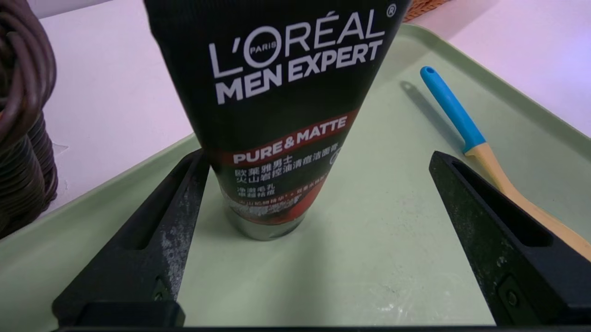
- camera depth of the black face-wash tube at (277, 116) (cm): 8.6
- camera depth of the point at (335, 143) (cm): 11.4
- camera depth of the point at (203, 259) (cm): 15.5
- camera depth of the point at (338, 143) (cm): 11.5
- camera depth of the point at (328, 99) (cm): 9.3
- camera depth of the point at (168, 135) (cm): 19.4
